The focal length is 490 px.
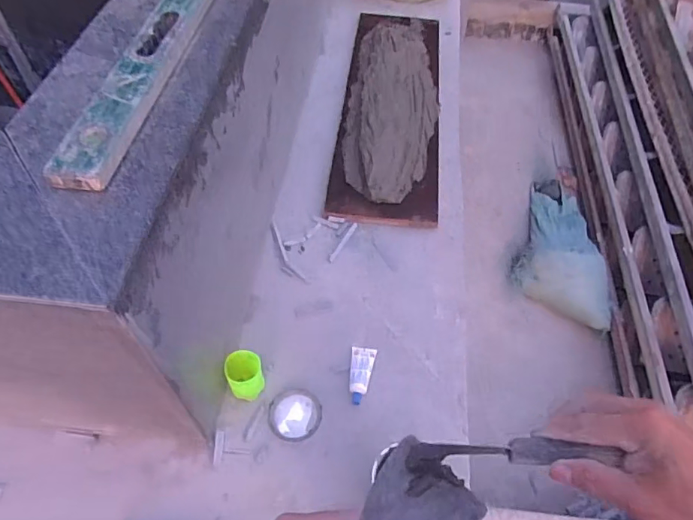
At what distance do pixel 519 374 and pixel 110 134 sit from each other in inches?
61.49

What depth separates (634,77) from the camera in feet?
6.94

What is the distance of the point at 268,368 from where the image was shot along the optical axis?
2.929ft

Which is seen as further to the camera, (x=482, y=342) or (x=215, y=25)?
(x=482, y=342)

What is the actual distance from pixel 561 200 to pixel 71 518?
2.07m

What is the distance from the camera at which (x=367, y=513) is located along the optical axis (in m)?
0.42

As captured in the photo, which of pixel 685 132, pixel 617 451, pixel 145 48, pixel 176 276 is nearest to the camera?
pixel 617 451

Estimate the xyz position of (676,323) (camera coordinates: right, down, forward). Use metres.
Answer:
(1.028, 0.197, 1.488)

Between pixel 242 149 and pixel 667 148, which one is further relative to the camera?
pixel 667 148

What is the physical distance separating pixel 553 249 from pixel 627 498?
1639 millimetres

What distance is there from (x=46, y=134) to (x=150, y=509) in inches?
21.47

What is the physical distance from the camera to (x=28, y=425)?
31.91 inches

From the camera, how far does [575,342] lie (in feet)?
5.82

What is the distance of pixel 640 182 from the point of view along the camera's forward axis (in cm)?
184.6

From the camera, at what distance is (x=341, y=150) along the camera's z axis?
4.075 feet

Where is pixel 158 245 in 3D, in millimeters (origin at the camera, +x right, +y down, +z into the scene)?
(-203, -16, 547)

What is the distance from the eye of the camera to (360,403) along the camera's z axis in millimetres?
861

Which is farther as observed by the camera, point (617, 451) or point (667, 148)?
point (667, 148)

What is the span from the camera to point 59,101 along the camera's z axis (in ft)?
2.14

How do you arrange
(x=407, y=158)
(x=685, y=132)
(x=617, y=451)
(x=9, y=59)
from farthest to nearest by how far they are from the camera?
(x=9, y=59), (x=685, y=132), (x=407, y=158), (x=617, y=451)

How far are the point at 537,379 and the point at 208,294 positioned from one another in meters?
1.37

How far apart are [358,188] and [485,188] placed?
114.2 centimetres

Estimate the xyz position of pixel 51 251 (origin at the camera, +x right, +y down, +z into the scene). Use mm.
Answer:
(-288, -9, 500)
